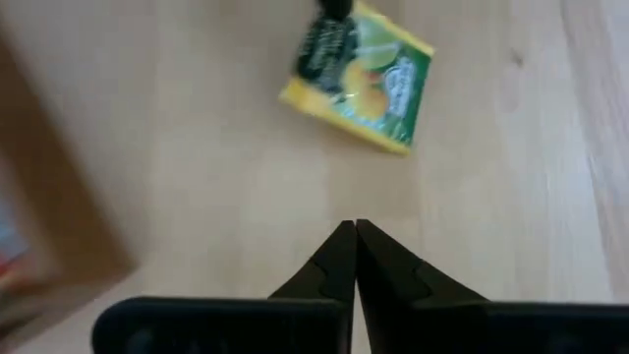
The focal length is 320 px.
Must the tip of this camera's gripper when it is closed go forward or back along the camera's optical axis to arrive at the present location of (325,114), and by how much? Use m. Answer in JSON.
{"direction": "forward", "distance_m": 0.038}

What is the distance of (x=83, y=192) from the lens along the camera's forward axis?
160 mm

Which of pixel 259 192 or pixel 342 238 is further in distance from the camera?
pixel 259 192

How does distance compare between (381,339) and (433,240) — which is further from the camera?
(433,240)

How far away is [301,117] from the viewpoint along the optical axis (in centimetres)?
17.0

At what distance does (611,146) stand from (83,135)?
0.929 ft

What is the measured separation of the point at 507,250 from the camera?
160 mm

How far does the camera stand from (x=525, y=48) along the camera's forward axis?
17.9 centimetres

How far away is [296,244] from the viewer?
159 mm

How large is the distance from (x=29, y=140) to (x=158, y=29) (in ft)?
0.291

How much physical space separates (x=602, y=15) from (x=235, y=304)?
0.255 meters

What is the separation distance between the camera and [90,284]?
15.0 cm

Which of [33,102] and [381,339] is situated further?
[33,102]

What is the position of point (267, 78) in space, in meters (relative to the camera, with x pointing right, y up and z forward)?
(-0.027, 0.056, 0.173)

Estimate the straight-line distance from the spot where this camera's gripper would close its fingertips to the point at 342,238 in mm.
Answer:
22

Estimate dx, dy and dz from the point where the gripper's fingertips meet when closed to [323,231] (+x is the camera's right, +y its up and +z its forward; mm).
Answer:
(-7, -6, 51)

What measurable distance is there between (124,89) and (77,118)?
2.8 centimetres

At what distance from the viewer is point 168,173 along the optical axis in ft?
0.537

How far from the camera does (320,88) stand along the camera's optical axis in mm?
145

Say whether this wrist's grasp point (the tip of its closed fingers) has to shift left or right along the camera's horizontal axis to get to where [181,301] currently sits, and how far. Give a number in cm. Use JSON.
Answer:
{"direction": "left", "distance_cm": 2.5}

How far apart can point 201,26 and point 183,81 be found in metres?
0.034

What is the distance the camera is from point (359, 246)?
88mm

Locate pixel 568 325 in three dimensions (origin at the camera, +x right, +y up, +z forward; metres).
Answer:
(0.028, -0.016, 0.035)

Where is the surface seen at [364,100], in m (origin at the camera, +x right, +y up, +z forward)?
(0.023, 0.039, 0.156)

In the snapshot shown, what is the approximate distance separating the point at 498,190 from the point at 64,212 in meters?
0.222
